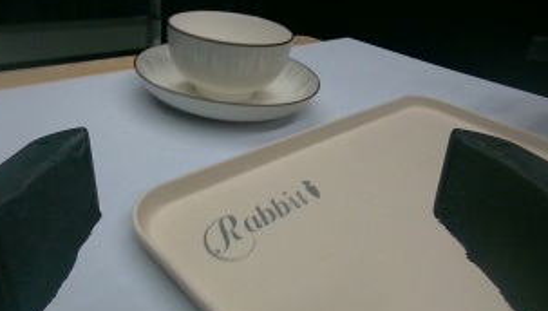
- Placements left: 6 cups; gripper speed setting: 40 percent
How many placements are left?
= 6 cups
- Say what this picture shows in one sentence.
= The picture shows a gripper's view of a beige tray and a white cup on a saucer, set on a white surface.
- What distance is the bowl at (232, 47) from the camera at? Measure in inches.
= 12.3
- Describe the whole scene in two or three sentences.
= A beige tray with the word "Rabbit" printed on it lies on a white surface, and behind it a white cup with a dark rim sits on a matching saucer. Two dark gripper fingers reach in from the left and right sides. The background is mostly dark.
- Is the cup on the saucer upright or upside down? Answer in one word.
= Upright
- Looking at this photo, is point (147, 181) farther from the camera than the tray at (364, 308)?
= Yes
